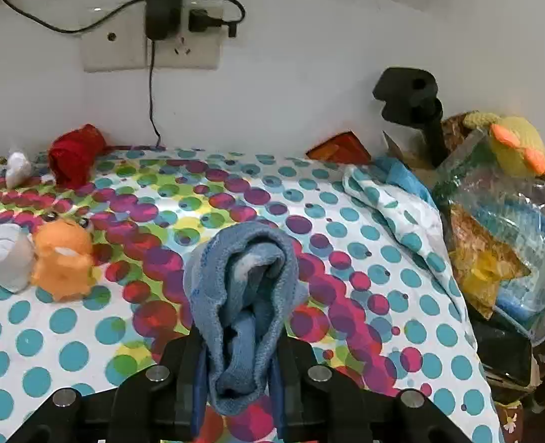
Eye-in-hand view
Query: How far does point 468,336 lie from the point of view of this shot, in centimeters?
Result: 24.6
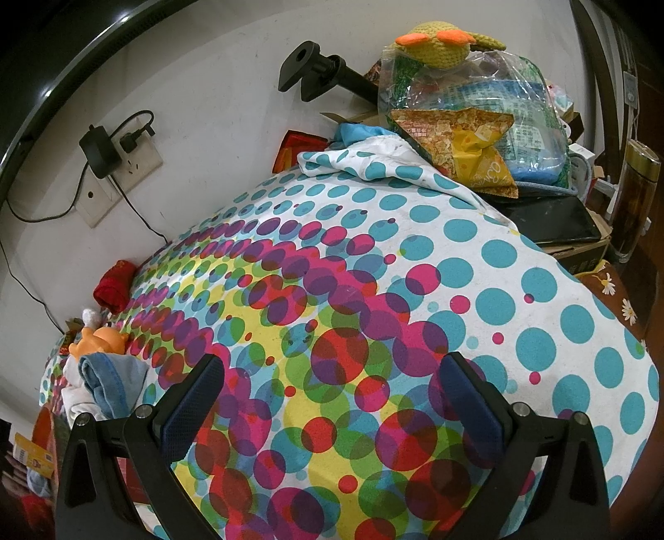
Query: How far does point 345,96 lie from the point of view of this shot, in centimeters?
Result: 32.2
